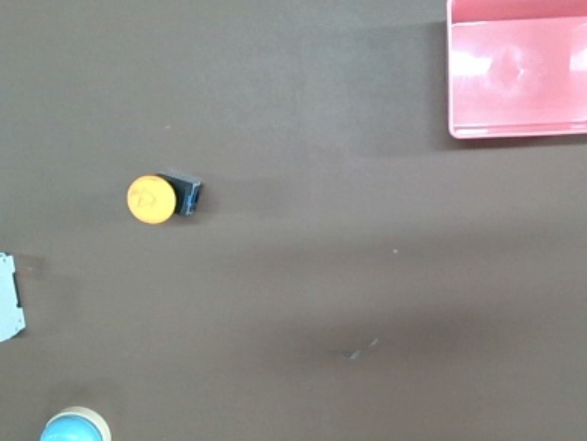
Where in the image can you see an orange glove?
can't see any orange glove

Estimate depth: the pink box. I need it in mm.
500

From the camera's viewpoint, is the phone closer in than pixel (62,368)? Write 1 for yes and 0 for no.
no phone in view

